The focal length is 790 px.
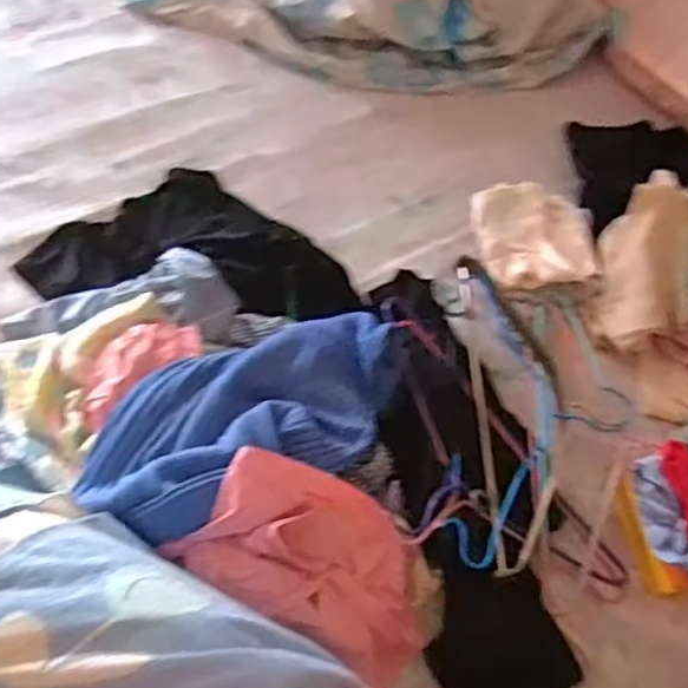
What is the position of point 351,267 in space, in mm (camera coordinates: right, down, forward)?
(9, -102, 1066)

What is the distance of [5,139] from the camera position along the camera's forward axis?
1.156m

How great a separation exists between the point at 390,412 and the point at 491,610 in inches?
9.63

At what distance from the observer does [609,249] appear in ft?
3.452

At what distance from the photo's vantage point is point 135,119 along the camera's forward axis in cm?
115.0

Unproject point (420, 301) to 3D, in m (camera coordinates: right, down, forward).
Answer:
(0.098, -0.053, 1.021)

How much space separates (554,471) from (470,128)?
571mm

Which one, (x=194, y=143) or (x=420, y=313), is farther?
(x=194, y=143)

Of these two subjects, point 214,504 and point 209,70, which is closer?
point 214,504

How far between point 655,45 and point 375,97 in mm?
486

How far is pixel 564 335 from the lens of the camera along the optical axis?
1049 mm

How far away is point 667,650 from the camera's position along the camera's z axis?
0.886m

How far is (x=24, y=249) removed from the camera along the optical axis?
102.5cm

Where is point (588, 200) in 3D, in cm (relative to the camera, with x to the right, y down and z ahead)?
(35.8, -21.0, 118.3)

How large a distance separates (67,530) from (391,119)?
84.7 cm

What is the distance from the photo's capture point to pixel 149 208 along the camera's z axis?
1.056 meters

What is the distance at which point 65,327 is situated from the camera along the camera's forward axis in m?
0.963

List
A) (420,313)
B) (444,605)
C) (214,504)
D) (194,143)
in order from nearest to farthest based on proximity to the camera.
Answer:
(214,504), (444,605), (420,313), (194,143)

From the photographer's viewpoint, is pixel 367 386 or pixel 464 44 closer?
pixel 367 386

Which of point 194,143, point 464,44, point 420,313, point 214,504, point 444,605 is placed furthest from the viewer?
point 464,44

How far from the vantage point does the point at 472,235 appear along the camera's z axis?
111.4cm

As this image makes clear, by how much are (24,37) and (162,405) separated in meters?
0.712

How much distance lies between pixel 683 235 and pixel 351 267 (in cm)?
42.3
